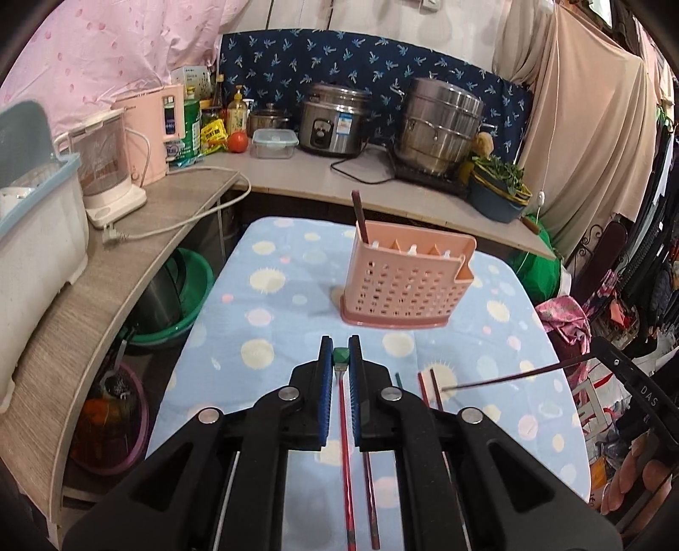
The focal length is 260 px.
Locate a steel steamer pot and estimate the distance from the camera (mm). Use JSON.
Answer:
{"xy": [441, 127], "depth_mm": 670}

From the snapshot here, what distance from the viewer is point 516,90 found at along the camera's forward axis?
0.770m

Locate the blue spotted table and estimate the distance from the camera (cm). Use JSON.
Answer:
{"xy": [272, 305], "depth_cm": 39.8}

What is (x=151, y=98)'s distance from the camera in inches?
14.88

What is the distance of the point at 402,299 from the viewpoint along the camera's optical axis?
36.4cm

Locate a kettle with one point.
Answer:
(106, 161)

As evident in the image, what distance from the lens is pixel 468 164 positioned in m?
0.836

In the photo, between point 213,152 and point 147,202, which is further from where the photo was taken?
point 213,152

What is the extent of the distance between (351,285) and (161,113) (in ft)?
2.034

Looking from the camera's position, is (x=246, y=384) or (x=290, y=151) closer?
(x=246, y=384)

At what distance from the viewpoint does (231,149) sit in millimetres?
772

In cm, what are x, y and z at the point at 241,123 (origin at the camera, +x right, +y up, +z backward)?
(-39.2, 59.9, -85.2)

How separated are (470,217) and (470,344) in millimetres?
484

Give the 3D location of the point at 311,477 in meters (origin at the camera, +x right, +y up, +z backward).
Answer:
(-0.032, -0.223, -0.222)

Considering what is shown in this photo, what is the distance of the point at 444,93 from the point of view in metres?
0.608

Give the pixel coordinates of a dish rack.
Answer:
[38, 221]

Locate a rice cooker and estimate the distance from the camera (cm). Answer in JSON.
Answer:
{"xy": [333, 121], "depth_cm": 76.2}

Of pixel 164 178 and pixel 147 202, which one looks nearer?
pixel 147 202

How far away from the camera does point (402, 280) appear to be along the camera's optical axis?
338 mm

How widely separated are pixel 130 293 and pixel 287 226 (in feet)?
1.224

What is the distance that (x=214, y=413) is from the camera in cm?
6.5

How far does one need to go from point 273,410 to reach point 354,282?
0.286 metres

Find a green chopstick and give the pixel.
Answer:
(340, 355)
